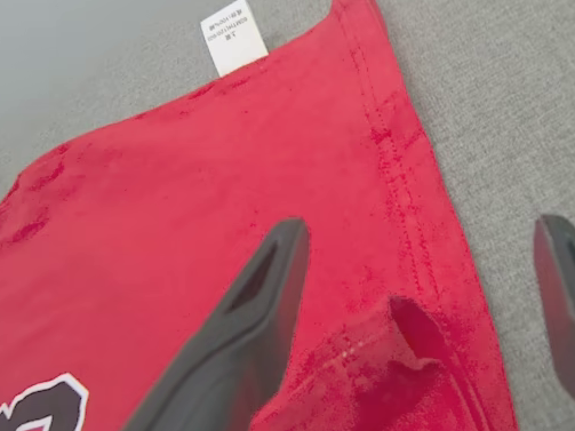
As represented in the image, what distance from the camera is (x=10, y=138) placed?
0.414 m

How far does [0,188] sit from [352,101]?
0.248m

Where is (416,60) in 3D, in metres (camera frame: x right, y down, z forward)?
(0.049, -0.060, 0.210)

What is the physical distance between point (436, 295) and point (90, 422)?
0.122 metres

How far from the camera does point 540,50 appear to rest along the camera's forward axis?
0.577 ft

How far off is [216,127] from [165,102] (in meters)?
0.071

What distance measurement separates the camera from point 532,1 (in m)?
0.191

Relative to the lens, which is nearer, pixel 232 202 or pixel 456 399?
pixel 456 399

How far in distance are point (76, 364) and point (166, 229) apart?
55mm

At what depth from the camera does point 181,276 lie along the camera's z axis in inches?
8.61

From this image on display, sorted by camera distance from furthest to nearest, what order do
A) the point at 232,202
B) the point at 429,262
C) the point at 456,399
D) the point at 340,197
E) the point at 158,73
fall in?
the point at 158,73 > the point at 232,202 > the point at 340,197 > the point at 429,262 > the point at 456,399

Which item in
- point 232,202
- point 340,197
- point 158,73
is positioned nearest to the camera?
point 340,197

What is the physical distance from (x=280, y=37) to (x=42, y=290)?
0.152 m

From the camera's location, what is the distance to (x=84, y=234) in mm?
273

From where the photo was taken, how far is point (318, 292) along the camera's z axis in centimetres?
17.6

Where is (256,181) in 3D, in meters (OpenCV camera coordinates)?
(-0.011, -0.013, 0.222)

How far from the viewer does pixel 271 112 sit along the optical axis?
0.790ft

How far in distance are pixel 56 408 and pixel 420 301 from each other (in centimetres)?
13.7

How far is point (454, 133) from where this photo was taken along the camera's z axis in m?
0.180

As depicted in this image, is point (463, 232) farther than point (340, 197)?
No

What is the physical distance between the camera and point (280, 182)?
21.4cm

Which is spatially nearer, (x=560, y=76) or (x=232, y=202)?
(x=560, y=76)

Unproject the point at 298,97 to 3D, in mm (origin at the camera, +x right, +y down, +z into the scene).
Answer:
(4, -49, 235)
